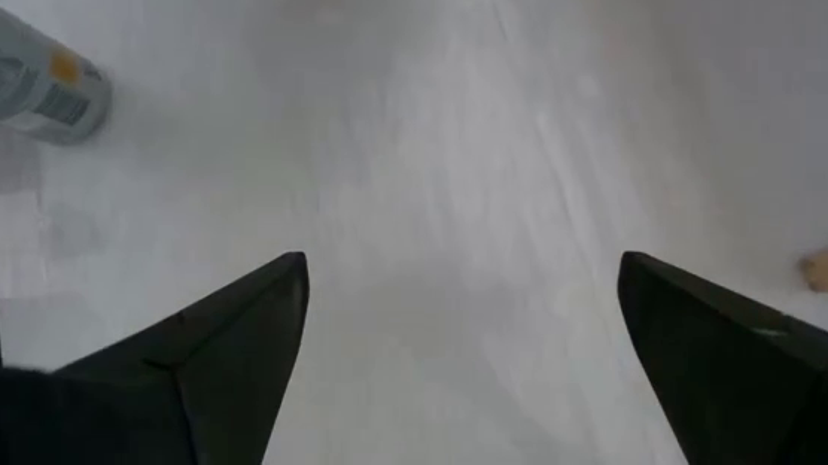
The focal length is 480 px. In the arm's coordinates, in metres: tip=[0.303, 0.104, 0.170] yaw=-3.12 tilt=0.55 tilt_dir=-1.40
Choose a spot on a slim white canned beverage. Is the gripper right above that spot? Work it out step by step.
Slim white canned beverage: at (26, 85)
Spot straight below the gripper: (468, 282)
Gap right in the image: about -0.223 m
Gap up in the image: about 0.097 m
Image right, in the arm's axes = (cos(yaw), sin(yaw)) = (cos(-3.12), sin(-3.12)) = (-1.000, -0.022)
Image up, in the arm's axes = (-sin(yaw), cos(yaw)) = (0.022, -1.000)
Move = gap right * image right + gap up * image up = -0.223 * (-1.000, -0.022) + 0.097 * (0.022, -1.000) = (0.225, -0.092) m
Target = tip + move = (0.303, 0.104) + (0.225, -0.092) = (0.528, 0.012) m
Length of the move = sqrt(0.225^2 + (-0.092)^2) = 0.243 m
Lined up (within 0.02 m)? 0.243 >= 0.02, so no
